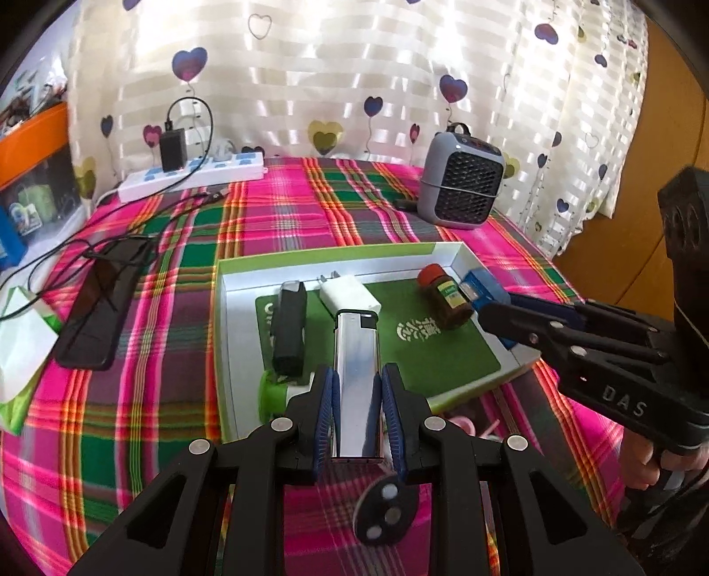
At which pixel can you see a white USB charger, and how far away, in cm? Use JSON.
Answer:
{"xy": [351, 299], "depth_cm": 20.6}

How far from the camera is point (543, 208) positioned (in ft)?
2.418

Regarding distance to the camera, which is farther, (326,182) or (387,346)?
(326,182)

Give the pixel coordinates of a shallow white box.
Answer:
(226, 310)

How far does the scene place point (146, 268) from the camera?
21.7 cm

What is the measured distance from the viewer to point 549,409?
0.605 feet

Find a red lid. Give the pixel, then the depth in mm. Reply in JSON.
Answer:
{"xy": [430, 275], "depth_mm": 233}

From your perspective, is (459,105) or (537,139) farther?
(537,139)

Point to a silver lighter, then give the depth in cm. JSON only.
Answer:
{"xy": [356, 382], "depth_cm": 11.8}

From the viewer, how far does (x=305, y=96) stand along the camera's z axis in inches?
14.97

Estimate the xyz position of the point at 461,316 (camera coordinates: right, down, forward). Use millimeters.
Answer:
(90, 13, 215)

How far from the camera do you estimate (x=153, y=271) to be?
0.217 metres

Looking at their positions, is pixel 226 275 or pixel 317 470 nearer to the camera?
pixel 317 470

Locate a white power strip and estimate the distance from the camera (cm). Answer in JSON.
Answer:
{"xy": [194, 180], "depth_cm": 33.6}

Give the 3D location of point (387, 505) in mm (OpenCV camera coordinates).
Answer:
(17, 107, 113)

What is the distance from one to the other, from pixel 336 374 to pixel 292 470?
57mm

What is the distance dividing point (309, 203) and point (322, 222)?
55 mm

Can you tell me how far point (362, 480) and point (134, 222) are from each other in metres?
0.387

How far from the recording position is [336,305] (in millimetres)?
202

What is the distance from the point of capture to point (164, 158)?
0.305 meters

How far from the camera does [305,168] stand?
1.434 feet

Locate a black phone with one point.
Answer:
[105,306]
